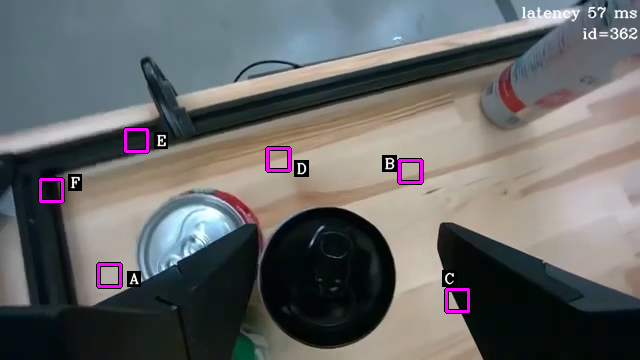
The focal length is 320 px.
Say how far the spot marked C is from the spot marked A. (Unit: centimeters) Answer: 27.4
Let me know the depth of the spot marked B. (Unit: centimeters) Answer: 31.0
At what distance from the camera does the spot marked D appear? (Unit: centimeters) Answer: 29.8
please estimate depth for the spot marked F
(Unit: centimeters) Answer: 26.3
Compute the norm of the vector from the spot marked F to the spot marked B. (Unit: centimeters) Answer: 31.0
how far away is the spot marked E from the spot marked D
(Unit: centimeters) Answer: 12.1
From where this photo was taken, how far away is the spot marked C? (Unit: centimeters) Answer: 9.5
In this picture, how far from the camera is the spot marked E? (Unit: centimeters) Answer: 27.3
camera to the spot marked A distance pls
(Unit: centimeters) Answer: 26.2
